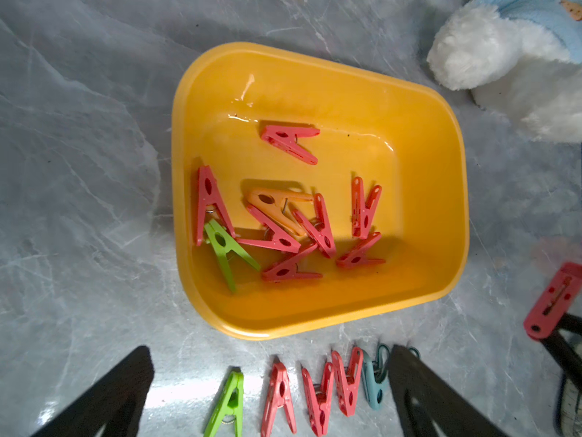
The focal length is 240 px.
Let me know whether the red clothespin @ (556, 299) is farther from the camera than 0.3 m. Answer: no
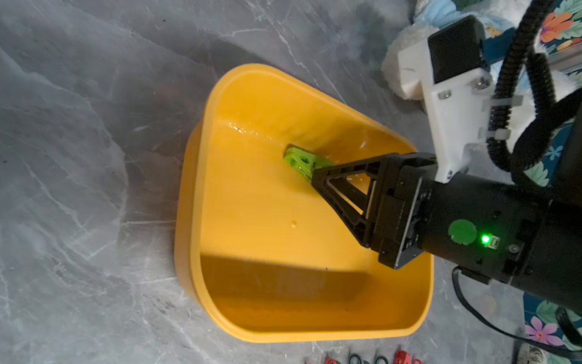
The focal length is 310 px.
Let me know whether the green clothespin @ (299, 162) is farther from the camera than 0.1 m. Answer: yes
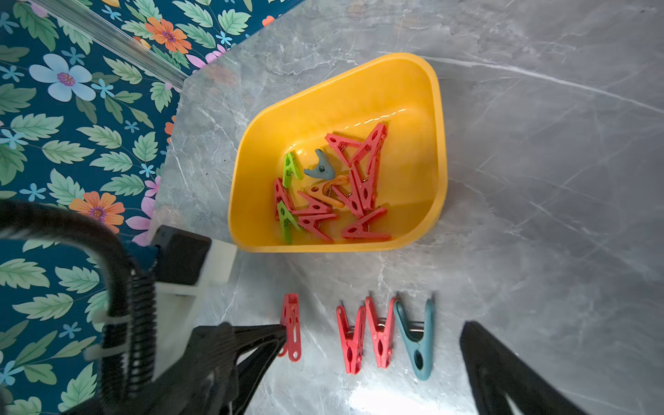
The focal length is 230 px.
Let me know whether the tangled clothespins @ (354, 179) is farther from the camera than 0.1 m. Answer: yes
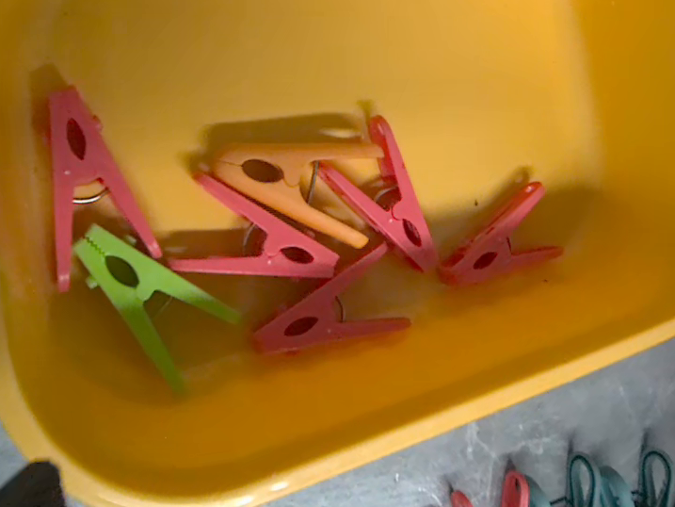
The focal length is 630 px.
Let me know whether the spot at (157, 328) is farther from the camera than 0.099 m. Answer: yes
